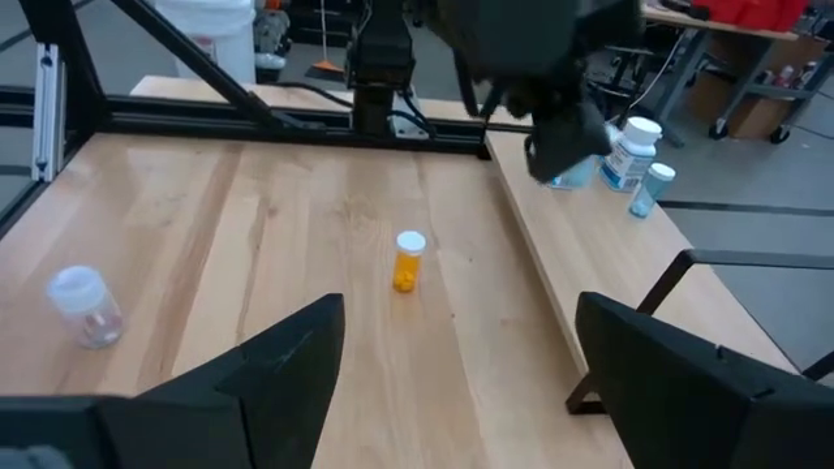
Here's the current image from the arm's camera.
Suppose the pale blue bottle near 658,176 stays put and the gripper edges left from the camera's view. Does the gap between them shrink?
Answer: No.
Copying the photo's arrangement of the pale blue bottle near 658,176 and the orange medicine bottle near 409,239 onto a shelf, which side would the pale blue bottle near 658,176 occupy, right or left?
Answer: Right.
